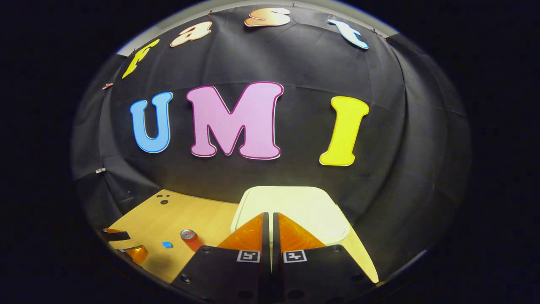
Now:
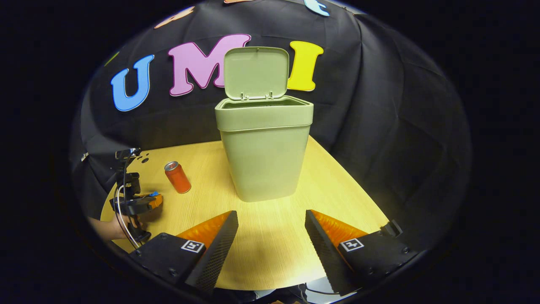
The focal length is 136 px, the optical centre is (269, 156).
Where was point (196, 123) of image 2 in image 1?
[219, 185]
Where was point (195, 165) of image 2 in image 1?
[212, 229]
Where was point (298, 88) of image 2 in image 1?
[335, 163]
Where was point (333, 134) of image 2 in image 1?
[363, 206]
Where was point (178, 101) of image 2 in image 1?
[200, 161]
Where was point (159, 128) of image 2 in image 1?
[180, 178]
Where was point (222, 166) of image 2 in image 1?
hidden
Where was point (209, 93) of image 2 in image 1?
[234, 160]
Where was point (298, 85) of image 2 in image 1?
[335, 160]
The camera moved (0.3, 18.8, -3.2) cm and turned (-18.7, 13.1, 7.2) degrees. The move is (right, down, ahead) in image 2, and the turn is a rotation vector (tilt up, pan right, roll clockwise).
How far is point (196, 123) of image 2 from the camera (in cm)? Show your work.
Same point in image 1: (219, 185)
Lens distortion: too large to triangulate
Depth ≈ 58.4 cm
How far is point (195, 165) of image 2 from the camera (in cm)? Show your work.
Same point in image 1: (212, 229)
Lens distortion: too large to triangulate
Depth ≈ 53.3 cm
